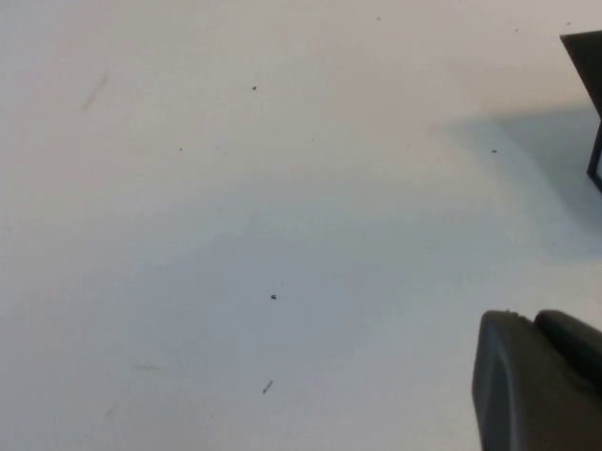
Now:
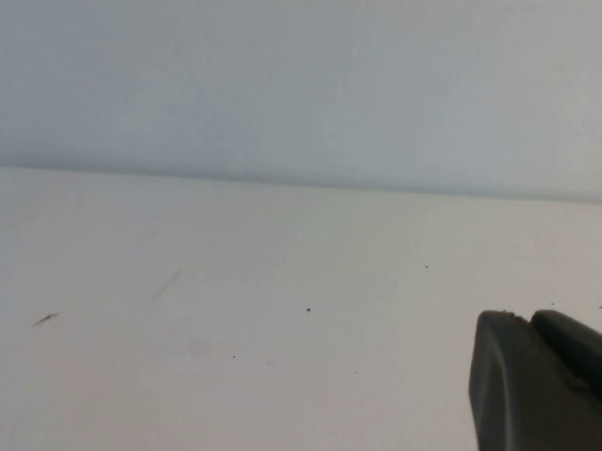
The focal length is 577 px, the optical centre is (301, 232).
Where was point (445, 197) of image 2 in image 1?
out of view
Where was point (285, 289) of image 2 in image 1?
[224, 72]
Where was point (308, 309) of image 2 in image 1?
[253, 88]
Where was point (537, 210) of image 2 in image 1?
out of view
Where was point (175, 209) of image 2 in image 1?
[89, 9]
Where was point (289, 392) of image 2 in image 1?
[242, 172]
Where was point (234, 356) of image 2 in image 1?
[180, 149]
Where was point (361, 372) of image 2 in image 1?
[315, 138]
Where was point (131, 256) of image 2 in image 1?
[50, 68]
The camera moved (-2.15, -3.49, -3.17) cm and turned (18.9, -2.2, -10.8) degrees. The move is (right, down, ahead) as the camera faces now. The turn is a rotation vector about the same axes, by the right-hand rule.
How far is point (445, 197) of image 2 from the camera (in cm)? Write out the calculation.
In image 1: out of view, so can't triangulate
Estimated depth ~ 84.2 cm
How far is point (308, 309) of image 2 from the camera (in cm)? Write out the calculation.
In image 1: (253, 88)
Lens distortion: small
With the camera's turn undone = (253, 88) rotated by (-18.9, 2.2, 10.8) degrees = (286, 276)
Disparity in y = 276 - 309 = -33 px
Pixels from centre = 276 - 232 = 44 px
Depth = (focal length * move down - pixels from centre * move ahead) / disparity = (577 * (-3.49) - 44 * (-3.17)) / (-33) = (-2013.73 - (-139.48)) / (-33) = -1874.25 / (-33) = 56.8 cm
